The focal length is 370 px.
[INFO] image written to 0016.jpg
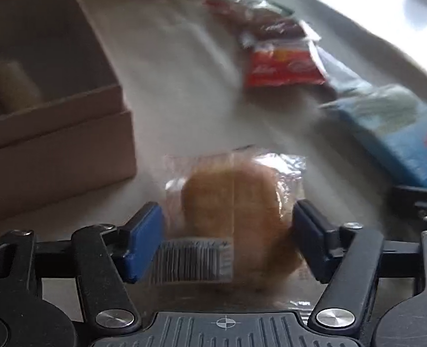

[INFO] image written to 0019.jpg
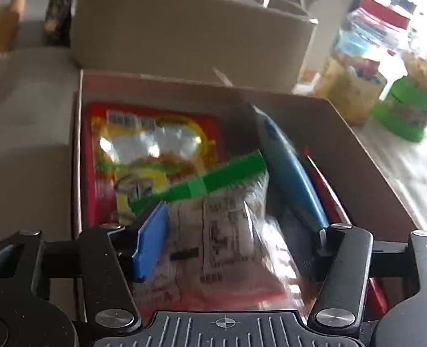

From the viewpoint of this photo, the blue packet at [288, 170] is 0.227m away.
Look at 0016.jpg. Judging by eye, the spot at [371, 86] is 0.300m from the camera.
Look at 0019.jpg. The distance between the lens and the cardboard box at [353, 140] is 0.266m.
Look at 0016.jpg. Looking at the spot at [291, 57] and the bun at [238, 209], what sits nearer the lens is the bun at [238, 209].
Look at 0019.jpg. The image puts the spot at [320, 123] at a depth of 0.297m.
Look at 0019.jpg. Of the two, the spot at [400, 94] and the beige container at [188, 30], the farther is the spot at [400, 94].
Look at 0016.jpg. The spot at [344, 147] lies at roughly 0.251m from the camera.
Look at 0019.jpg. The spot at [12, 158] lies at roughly 0.242m from the camera.
